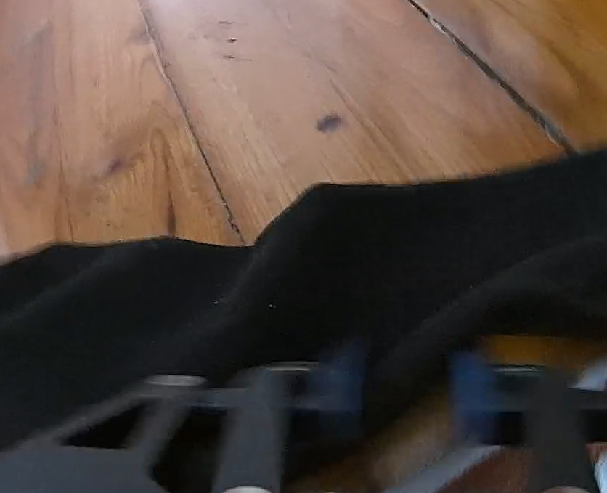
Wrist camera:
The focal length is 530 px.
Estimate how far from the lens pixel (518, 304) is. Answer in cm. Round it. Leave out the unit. 13
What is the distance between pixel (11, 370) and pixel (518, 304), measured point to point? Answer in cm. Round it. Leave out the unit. 15
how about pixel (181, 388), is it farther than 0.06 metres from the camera yep
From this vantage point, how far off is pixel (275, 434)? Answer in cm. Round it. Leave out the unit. 7
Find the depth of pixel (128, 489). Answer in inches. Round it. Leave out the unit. 2
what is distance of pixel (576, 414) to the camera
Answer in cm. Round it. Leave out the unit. 7
